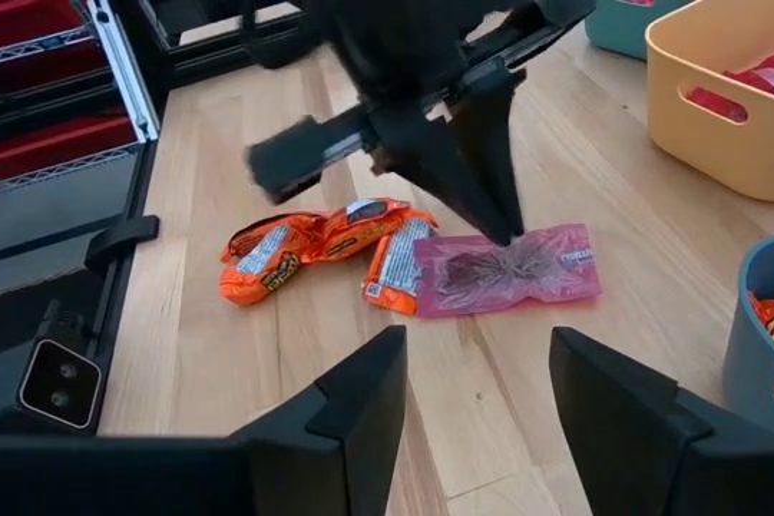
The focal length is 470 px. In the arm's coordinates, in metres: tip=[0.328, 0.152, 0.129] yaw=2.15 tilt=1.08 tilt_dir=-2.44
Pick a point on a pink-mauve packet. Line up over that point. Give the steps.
Pink-mauve packet: at (510, 268)
Going straight down, the gripper lands at: (530, 495)
Offset right in the picture ≈ 0.004 m
Offset up in the picture ≈ 0.131 m
Picture right, in the arm's axes = (cos(yaw), sin(yaw)) = (cos(2.15), sin(2.15)) = (-0.547, 0.837)
Picture up, in the arm's axes = (-sin(yaw), cos(yaw)) = (-0.837, -0.547)
Move = offset right · picture right + offset up · picture up = 0.004 · (-0.547, 0.837) + 0.131 · (-0.837, -0.547) = (-0.112, -0.068) m
New position = tip + move = (0.328, 0.152) + (-0.112, -0.068) = (0.216, 0.084) m
Length of the move = √((-0.112)² + (-0.068)²) = 0.131 m
Lined up before the move (within 0.02 m)? 0.131 ≥ 0.02, so no
